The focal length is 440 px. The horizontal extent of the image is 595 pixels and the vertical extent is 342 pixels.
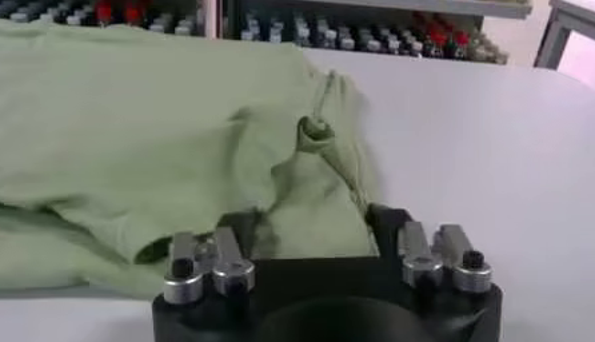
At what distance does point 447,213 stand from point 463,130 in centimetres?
12.5

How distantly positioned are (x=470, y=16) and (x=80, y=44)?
147.1cm

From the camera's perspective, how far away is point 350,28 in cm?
146.0

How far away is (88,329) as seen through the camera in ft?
0.619

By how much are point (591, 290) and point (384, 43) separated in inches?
49.19

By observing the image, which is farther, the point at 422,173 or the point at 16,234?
the point at 422,173

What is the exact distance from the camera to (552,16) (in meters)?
1.155

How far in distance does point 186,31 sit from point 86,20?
28.7cm

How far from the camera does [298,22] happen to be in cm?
137.1

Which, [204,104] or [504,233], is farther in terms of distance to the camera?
[204,104]

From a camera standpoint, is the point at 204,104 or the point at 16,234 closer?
the point at 16,234

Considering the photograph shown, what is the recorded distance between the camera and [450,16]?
1.501 meters

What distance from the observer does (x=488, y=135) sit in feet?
1.164

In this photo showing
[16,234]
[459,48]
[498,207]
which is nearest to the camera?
[16,234]

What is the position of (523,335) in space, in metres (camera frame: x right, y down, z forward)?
(0.099, 0.072, 0.190)

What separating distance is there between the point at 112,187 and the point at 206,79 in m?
0.169

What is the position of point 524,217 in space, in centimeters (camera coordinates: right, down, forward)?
(14.0, 2.8, 26.4)

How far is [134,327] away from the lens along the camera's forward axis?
0.684 ft

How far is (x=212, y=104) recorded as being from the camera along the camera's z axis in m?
0.347

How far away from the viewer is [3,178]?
9.69 inches

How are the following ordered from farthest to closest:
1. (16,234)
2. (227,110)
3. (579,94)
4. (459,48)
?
(459,48) → (579,94) → (227,110) → (16,234)

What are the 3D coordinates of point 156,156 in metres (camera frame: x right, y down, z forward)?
(-0.083, -0.009, 0.268)

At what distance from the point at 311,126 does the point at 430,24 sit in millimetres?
1292
